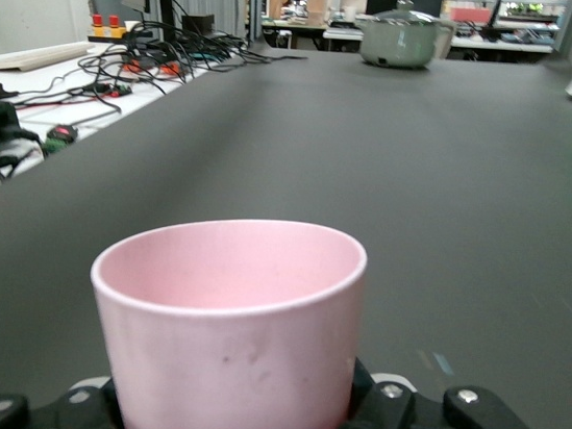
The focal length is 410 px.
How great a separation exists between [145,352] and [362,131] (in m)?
0.622

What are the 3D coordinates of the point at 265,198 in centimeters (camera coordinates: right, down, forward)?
(-2.2, -1.7, 43.1)

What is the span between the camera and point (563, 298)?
0.309 m

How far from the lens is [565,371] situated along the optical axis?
9.71 inches

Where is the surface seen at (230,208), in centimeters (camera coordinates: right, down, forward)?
(-5.6, -0.6, 40.5)

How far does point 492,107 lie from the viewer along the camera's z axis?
0.872 m

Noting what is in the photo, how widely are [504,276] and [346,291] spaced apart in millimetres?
290

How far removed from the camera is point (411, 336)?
26.4 cm

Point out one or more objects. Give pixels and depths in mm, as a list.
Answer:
- pink cup [231,336]: 79 mm

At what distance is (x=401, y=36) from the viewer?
4.189 ft

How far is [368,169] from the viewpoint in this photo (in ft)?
1.703

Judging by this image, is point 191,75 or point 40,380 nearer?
point 40,380

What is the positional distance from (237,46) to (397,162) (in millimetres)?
1163

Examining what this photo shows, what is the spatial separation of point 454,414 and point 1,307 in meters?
0.285

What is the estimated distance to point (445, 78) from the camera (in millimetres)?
1176

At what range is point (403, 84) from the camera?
1047 mm

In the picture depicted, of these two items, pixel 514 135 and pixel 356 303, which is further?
pixel 514 135

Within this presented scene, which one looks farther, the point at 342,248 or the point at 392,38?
the point at 392,38
